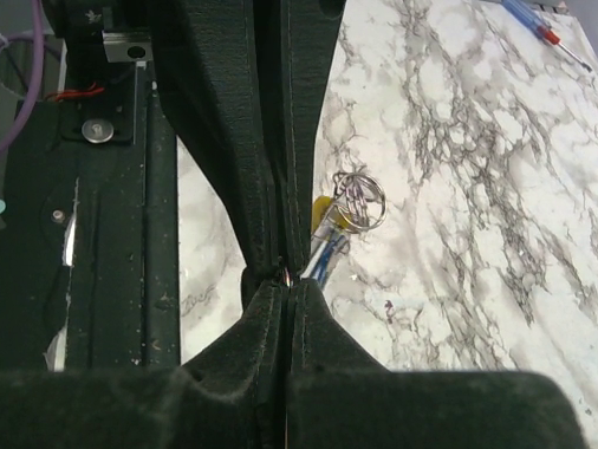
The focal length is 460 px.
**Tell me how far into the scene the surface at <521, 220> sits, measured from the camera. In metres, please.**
0.574 m

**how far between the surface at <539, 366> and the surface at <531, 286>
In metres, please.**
0.093 m

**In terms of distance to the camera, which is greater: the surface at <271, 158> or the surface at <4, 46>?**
the surface at <4, 46>

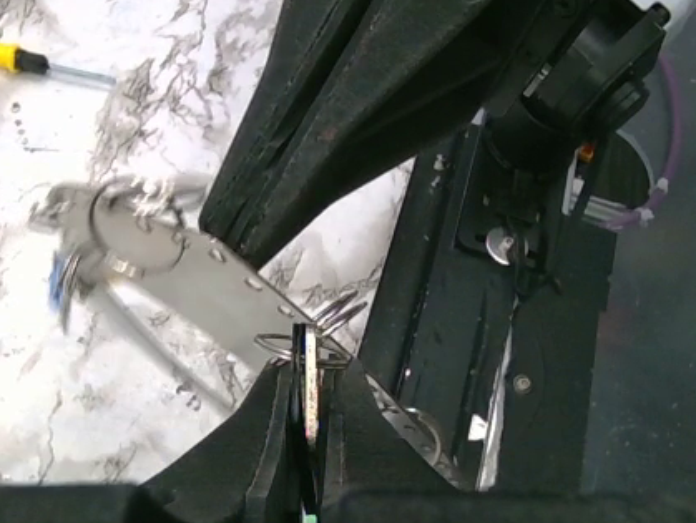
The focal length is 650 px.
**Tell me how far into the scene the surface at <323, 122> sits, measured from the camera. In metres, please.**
0.134 m

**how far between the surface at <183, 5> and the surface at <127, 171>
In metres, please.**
0.155 m

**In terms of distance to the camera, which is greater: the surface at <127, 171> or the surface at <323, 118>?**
the surface at <127, 171>

